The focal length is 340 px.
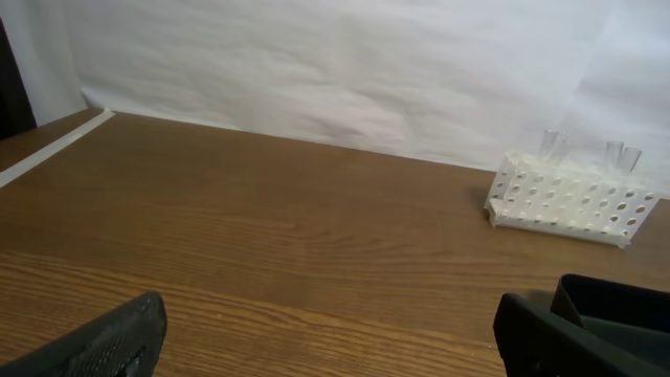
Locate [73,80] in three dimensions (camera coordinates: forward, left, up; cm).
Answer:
(66.4, 50.2, 21.6)

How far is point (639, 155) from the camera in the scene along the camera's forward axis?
55.6 cm

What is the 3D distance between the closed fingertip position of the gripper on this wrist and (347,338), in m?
0.216

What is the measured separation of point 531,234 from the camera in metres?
0.460

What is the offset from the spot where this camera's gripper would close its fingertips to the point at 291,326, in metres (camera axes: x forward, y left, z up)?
(0.199, 0.032, -0.084)

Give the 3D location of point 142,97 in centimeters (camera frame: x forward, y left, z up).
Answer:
(66.8, 36.6, 18.1)

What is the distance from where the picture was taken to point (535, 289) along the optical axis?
36.7 cm

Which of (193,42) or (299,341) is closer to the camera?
(299,341)

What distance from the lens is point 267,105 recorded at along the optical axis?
630 millimetres

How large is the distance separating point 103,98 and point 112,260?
1.607 ft

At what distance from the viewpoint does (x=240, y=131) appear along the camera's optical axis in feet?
2.185

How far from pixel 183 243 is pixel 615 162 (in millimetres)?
694

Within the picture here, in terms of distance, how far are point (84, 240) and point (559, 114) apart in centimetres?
69.8

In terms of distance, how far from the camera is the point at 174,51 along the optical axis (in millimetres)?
611

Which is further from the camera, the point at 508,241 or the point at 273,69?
the point at 273,69

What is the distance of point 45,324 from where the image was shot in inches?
10.74

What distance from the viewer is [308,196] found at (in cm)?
48.5

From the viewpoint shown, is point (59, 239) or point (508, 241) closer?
point (59, 239)

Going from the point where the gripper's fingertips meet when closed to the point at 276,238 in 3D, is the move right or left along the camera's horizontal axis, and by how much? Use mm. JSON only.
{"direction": "left", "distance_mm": 60}

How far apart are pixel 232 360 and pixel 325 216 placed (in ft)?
0.723

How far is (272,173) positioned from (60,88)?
482 mm

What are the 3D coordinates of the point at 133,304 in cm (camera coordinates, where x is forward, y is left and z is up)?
(8.5, 4.9, -2.9)

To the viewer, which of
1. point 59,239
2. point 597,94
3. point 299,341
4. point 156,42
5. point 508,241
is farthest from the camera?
point 156,42

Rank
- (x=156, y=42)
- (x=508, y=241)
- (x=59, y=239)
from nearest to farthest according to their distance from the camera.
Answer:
(x=59, y=239) → (x=508, y=241) → (x=156, y=42)

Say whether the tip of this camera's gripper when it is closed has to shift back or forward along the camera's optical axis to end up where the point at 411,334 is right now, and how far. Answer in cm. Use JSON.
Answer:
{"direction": "forward", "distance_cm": 20.4}

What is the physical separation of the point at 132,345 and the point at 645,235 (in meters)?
0.648

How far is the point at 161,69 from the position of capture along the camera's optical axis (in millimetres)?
632
